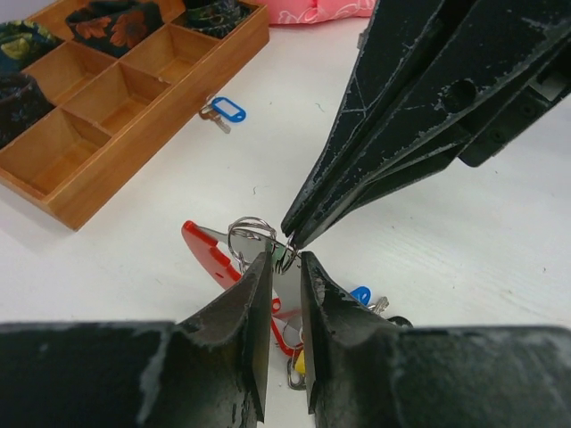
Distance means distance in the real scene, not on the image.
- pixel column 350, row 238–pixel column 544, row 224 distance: 18.0 centimeters
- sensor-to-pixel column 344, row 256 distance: 30.5 centimeters
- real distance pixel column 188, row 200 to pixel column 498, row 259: 28.8 centimeters
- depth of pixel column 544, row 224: 31.6 centimeters
